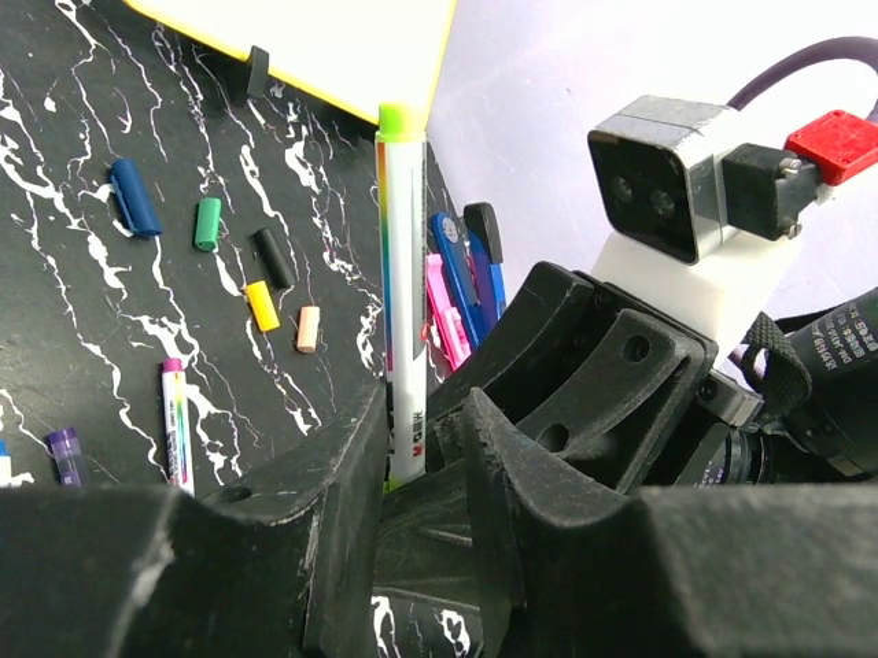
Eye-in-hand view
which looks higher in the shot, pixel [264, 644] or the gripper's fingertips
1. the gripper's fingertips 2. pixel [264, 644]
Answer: 1
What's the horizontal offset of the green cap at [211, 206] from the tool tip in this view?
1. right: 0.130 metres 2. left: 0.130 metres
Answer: 2
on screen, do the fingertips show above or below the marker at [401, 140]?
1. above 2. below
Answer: 2
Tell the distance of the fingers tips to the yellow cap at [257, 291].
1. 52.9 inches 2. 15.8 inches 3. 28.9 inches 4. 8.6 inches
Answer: 4
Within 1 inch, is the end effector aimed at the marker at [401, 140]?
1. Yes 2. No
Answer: 2
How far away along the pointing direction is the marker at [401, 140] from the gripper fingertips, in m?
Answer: 0.026 metres.
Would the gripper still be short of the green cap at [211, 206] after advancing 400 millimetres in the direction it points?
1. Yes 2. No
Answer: 2
